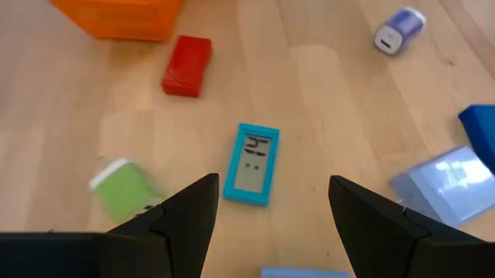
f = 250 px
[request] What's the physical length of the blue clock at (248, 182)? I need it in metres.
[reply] approx. 0.063 m
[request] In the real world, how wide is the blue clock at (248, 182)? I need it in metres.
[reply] approx. 0.033 m
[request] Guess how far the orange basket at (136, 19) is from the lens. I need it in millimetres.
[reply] approx. 238 mm
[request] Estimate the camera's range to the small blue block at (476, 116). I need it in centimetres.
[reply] approx. 21.3 cm
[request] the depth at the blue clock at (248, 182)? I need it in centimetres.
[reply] approx. 19.2 cm
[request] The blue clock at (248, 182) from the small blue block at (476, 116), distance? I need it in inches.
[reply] approx. 8.0 in
